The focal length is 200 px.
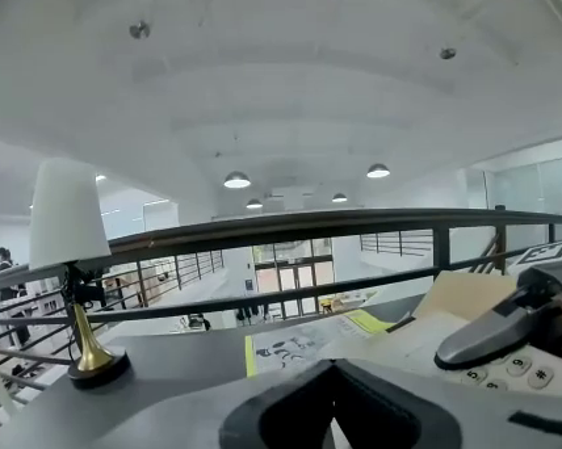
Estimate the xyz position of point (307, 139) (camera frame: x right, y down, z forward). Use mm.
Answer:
(614, -2160, 4981)

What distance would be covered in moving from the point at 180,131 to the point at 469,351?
5.191 metres

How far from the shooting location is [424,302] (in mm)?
284

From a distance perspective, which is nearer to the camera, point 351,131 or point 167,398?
point 167,398

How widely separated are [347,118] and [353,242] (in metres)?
4.408

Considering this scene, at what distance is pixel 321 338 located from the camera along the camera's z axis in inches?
12.12

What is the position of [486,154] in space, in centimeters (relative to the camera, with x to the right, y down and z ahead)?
(379.3, -161.8, 257.8)

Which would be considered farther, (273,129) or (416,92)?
(273,129)

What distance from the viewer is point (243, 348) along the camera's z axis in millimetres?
340

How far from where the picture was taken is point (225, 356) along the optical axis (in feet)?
1.046

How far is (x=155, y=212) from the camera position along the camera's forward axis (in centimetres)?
540.3

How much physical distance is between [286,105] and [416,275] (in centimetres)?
414.9

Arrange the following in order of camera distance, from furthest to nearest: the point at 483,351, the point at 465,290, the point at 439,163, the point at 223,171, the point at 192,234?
the point at 223,171 → the point at 439,163 → the point at 192,234 → the point at 465,290 → the point at 483,351

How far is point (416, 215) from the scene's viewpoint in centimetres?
59.4

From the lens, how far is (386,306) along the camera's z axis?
0.426 meters

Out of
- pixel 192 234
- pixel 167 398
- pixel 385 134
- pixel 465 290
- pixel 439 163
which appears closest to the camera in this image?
pixel 167 398

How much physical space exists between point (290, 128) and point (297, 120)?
0.963 ft

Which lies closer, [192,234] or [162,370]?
[162,370]

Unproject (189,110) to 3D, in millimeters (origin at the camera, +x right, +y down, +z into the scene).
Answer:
(-1791, -2187, 3680)

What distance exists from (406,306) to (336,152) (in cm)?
574.3

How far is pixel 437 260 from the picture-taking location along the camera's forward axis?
24.24 inches

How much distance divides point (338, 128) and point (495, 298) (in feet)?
16.483

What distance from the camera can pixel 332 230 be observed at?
584mm
